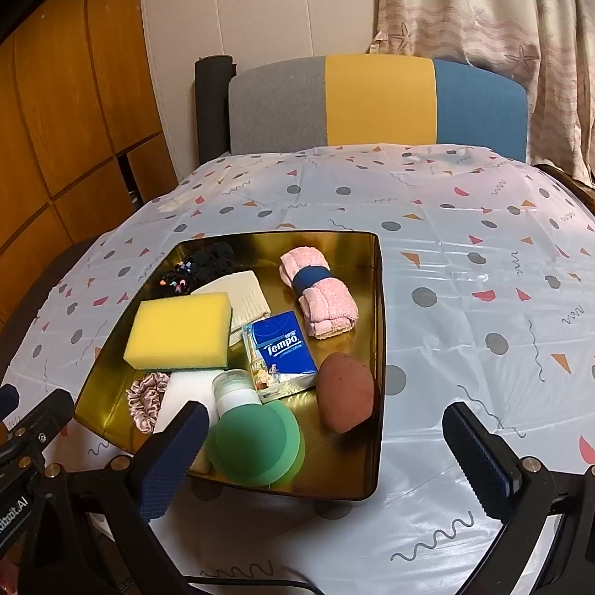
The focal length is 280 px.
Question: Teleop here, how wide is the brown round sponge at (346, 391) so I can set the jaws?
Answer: 4 centimetres

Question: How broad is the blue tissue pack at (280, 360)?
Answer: 5 centimetres

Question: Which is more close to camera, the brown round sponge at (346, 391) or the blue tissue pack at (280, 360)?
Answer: the brown round sponge

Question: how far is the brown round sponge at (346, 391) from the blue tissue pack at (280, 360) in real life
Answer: 7 centimetres

